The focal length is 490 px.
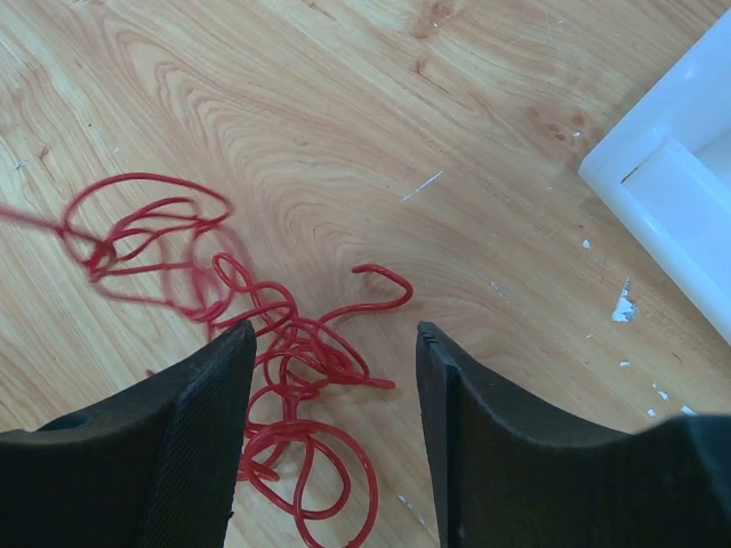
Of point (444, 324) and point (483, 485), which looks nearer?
point (483, 485)

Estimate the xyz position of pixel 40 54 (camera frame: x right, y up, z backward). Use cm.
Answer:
(-19.9, 13.5, -29.3)

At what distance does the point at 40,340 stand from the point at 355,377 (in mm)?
152

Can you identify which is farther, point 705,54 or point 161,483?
point 705,54

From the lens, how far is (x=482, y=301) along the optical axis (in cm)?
19.5

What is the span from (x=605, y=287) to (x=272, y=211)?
14.4cm

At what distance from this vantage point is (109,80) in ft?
0.901

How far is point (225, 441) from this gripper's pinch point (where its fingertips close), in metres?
0.047

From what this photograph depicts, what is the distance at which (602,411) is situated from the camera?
174 mm

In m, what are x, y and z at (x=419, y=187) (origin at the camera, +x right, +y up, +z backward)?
(0.024, 0.038, -0.216)

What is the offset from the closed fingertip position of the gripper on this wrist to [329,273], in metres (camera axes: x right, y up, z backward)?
(-0.007, 0.019, -0.061)

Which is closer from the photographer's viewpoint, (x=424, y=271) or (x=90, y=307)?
(x=424, y=271)

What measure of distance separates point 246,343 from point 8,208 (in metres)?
0.207

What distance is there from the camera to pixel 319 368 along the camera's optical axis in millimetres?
196

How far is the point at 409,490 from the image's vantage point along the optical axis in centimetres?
17.6

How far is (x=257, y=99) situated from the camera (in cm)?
25.0

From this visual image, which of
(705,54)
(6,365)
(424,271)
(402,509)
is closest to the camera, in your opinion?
(705,54)

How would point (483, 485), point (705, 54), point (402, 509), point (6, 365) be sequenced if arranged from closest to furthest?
1. point (483, 485)
2. point (705, 54)
3. point (402, 509)
4. point (6, 365)

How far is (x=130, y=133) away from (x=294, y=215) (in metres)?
0.111

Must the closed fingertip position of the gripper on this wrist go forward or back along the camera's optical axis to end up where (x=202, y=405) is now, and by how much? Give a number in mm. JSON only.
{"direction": "back", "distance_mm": 52}

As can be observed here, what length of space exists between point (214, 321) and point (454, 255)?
10.7 cm

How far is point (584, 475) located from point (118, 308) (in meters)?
0.222

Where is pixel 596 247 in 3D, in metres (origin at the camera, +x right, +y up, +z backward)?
(0.091, 0.011, -0.194)

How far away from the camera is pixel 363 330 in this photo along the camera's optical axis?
19.9 centimetres

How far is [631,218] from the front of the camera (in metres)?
0.166

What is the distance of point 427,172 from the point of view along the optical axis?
218 millimetres

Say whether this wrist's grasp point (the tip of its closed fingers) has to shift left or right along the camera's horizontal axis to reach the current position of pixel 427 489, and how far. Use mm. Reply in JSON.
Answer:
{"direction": "right", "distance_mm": 31}
